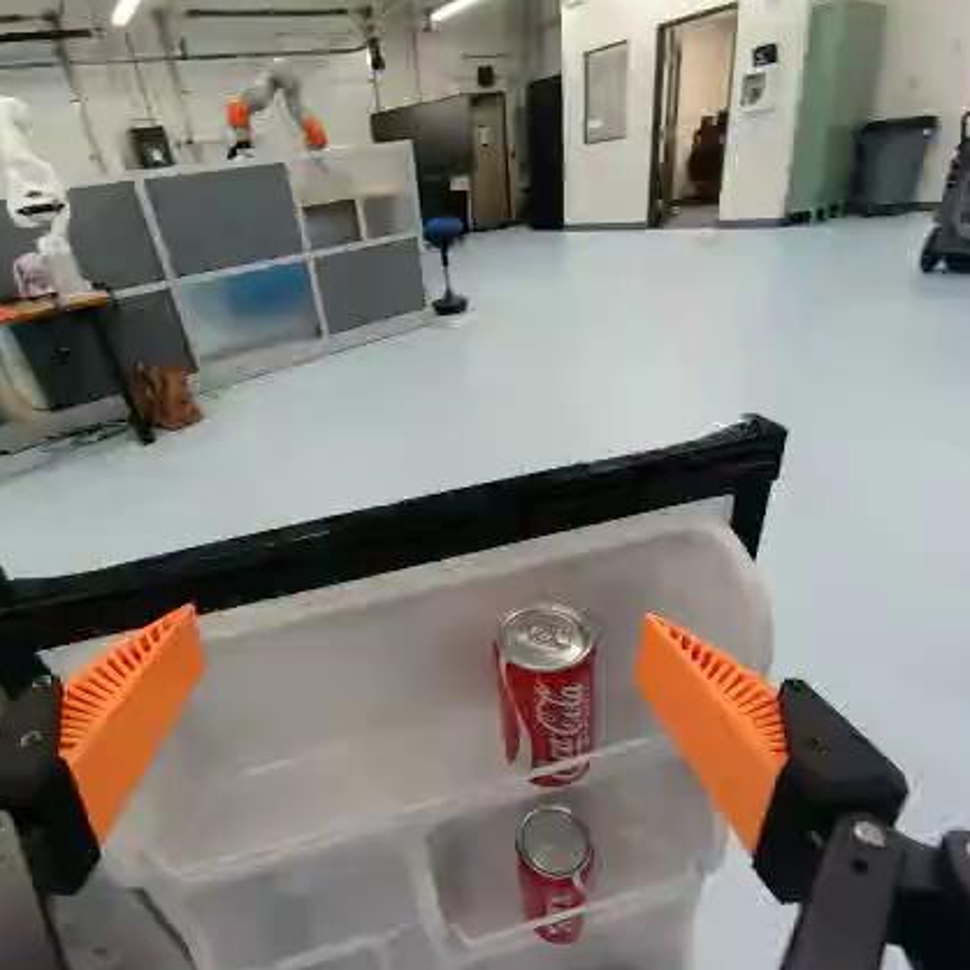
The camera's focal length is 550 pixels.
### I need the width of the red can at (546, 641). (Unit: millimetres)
~53 millimetres

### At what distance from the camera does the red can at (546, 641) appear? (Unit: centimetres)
~31.7 centimetres

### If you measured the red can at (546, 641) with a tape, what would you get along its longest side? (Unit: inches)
~4.5 inches

